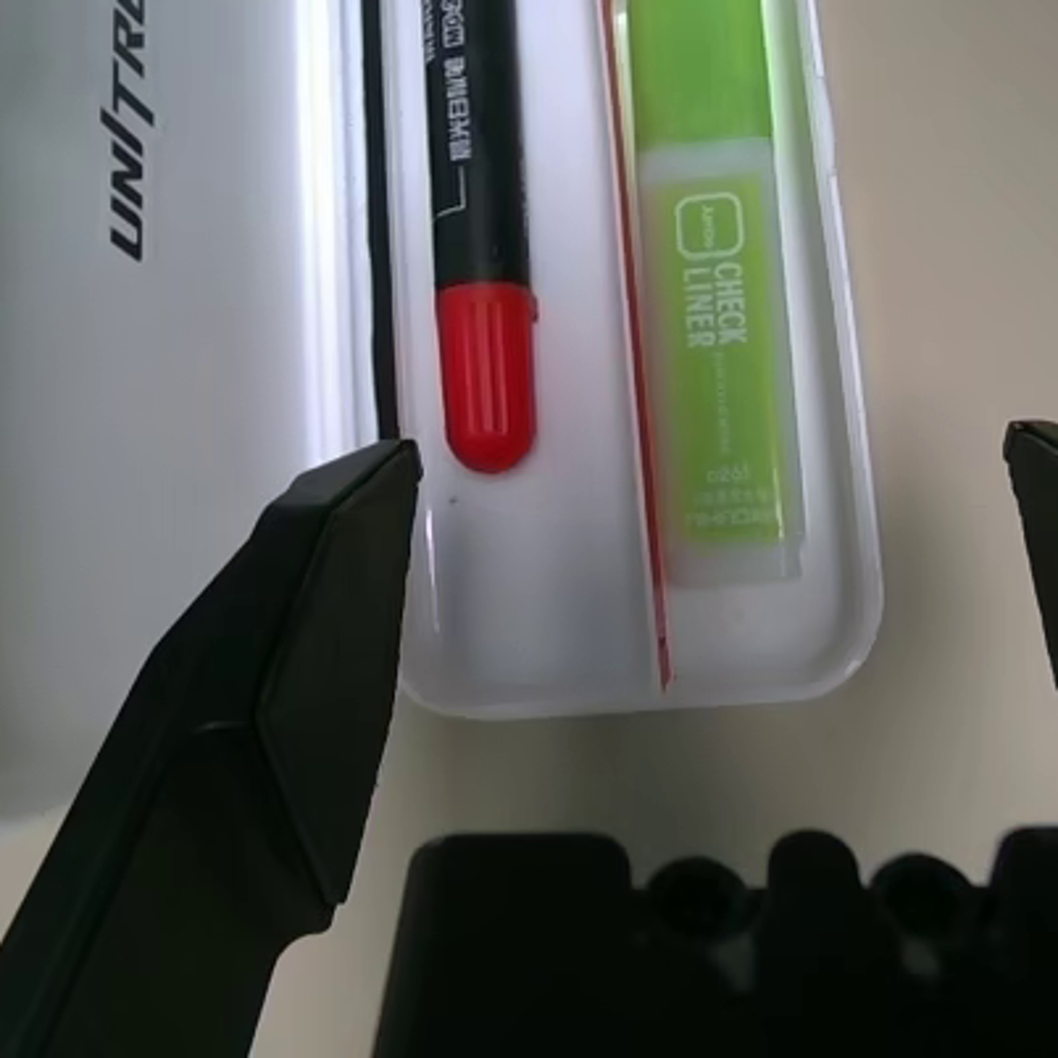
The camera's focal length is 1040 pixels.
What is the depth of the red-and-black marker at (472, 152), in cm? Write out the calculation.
True span ≈ 1.7 cm
Opposite edges: (430, 155), (522, 150)
Span in the image = √((522 − 430)² + (155 − 150)²) = 92 px
Distance = focal length × true span ÷ span in the image = 1040 × 1.7 ÷ 92 = 19.2 cm
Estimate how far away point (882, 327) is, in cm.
18.5
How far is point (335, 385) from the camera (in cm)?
18.4
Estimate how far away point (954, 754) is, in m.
0.171
